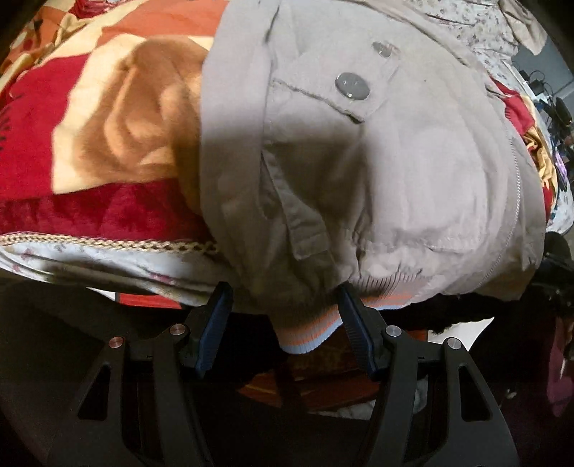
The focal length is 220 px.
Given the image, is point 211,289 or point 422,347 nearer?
point 422,347

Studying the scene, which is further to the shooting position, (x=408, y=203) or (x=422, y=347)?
(x=408, y=203)

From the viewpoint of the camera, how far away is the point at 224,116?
0.267ft

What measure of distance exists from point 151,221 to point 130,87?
3.07 inches

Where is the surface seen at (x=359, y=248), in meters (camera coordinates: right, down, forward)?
(0.036, 0.006, 0.101)

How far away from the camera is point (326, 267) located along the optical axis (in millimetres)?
102

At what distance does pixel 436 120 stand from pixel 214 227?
0.451ft

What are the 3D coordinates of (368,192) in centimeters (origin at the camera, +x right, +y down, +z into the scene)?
(3.9, -2.0, 9.5)

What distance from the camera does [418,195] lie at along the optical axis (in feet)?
0.312

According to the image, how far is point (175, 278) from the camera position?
0.355 ft

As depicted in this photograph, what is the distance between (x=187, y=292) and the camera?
11.3 cm

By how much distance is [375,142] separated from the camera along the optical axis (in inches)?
3.58

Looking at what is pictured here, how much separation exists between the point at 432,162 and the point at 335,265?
0.256 feet

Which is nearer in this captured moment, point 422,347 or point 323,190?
point 422,347

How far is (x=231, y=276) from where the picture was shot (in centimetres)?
10.9

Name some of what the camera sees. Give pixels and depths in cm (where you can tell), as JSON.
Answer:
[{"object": "floral sheet", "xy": [89, 258]}, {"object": "beige jacket", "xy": [394, 162], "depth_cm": 9.2}]

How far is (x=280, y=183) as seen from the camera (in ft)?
0.312

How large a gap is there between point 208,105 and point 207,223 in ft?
0.172
